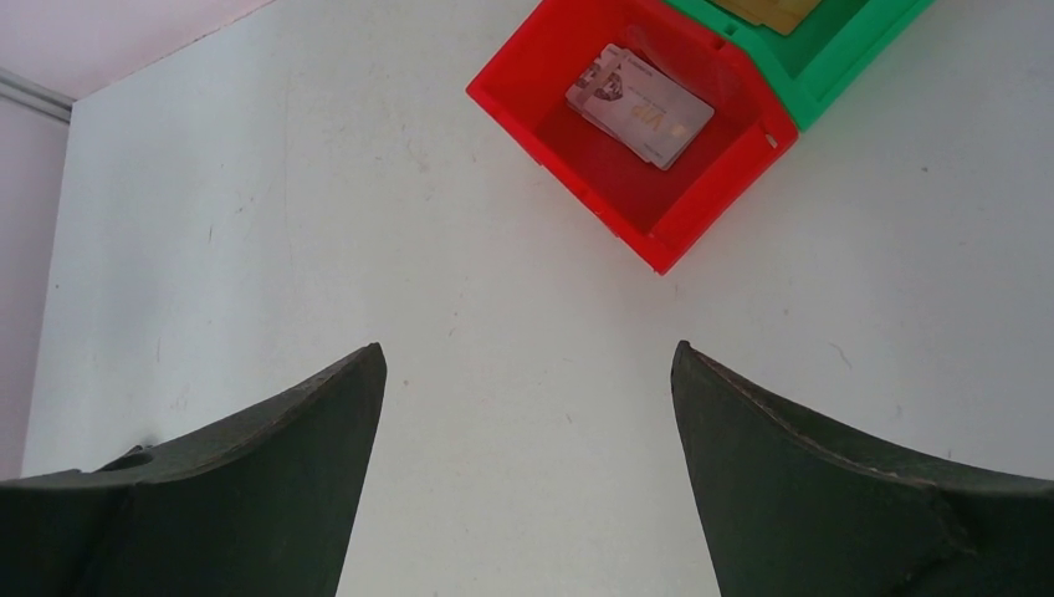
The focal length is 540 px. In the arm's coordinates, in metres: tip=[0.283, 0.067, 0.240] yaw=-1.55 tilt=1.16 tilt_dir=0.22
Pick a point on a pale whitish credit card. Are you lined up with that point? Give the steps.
Pale whitish credit card: at (638, 106)
Where the gripper would land if it went straight down: (675, 395)
Gap right in the image ≈ -0.011 m
Gap up in the image ≈ 0.208 m
Image right, in the arm's axes = (cos(yaw), sin(yaw)) = (cos(-1.55), sin(-1.55)) = (0.021, -1.000)
Image up, in the arm's axes = (-sin(yaw), cos(yaw)) = (1.000, 0.021)
Move = gap right × image right + gap up × image up = -0.011 × (0.021, -1.000) + 0.208 × (1.000, 0.021) = (0.208, 0.015) m
Goal = tip + move = (0.283, 0.067) + (0.208, 0.015) = (0.491, 0.082) m
Length of the move = √(0.208² + 0.015²) = 0.209 m
Lined up (within 0.02 m)? 0.209 ≥ 0.02, so no
